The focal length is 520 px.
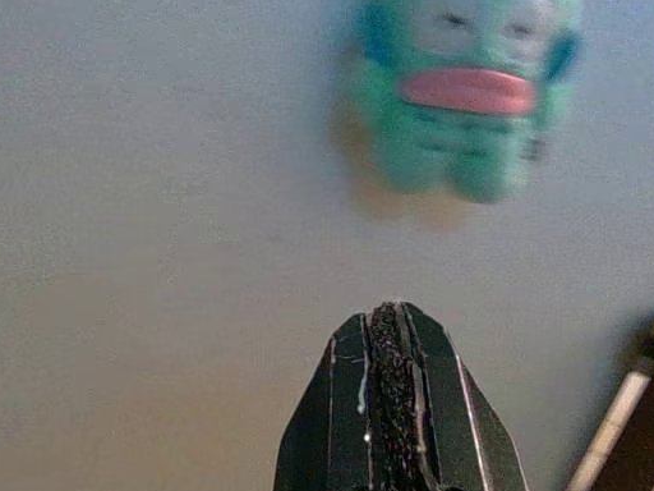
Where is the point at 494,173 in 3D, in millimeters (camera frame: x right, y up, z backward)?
(59, 25, -187)

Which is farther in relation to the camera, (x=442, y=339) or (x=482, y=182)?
(x=482, y=182)

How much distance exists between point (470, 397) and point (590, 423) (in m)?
0.299

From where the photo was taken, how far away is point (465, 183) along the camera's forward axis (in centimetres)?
19.0

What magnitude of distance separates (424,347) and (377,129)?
0.410ft

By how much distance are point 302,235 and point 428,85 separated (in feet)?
0.245

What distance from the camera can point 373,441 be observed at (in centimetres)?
6.8

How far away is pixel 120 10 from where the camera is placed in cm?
16.0

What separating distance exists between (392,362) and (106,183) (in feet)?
0.470

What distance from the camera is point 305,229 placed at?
21.1cm

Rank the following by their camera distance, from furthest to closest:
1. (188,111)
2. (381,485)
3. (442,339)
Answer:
(188,111) → (442,339) → (381,485)

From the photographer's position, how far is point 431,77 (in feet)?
0.592

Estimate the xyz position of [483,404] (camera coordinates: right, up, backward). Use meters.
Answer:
(0.024, -0.025, -0.081)

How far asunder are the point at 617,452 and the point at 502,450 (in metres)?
0.343

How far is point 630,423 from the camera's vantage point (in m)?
0.332

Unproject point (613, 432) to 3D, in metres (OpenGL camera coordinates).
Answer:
(0.186, -0.121, -0.335)

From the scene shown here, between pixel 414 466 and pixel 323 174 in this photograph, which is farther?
pixel 323 174

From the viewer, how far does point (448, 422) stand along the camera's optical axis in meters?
0.071

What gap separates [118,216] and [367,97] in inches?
3.97

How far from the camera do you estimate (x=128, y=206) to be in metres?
0.192

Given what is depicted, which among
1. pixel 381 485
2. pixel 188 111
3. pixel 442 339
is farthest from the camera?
pixel 188 111

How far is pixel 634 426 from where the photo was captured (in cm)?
33.5
